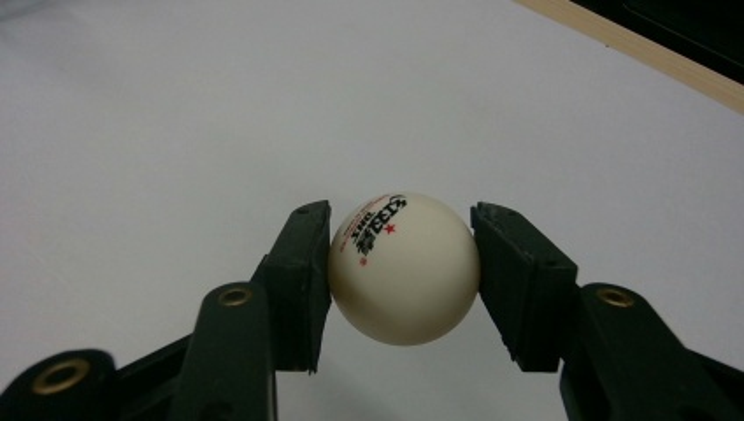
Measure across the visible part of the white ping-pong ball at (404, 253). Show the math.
Physical span ≈ 3.6 cm
Edge pixels: (404, 193), (404, 344)
Span in the image = 344 − 193 = 151 px
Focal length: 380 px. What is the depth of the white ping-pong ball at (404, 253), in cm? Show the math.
Distance from the camera = focal length × physical span ÷ span in the image = 380 × 3.6 ÷ 151 = 9.1 cm
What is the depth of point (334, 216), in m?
0.205
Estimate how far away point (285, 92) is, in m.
0.248
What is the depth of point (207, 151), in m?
0.217
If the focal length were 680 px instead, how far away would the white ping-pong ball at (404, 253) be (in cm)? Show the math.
Distance from the camera = focal length × physical span ÷ span in the image = 680 × 3.6 ÷ 151 = 16.2 cm
